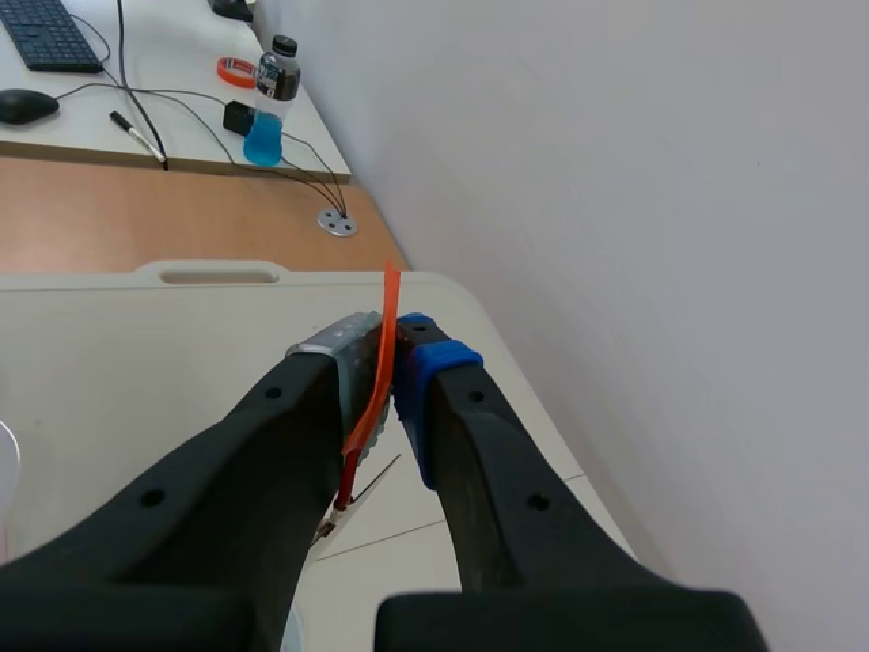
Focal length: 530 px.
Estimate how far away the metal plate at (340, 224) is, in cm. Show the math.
Actual size ≈ 7.4 cm
Opposite edges: (317, 215), (356, 232)
Apparent size = √((356 − 317)² + (232 − 215)²) = 43 px
Distance from the camera = focal length × actual size / apparent size = 530 × 7.4 / 43 = 91.2 cm
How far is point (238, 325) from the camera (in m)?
0.457
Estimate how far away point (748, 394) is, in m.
0.509
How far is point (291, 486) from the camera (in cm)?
8.7
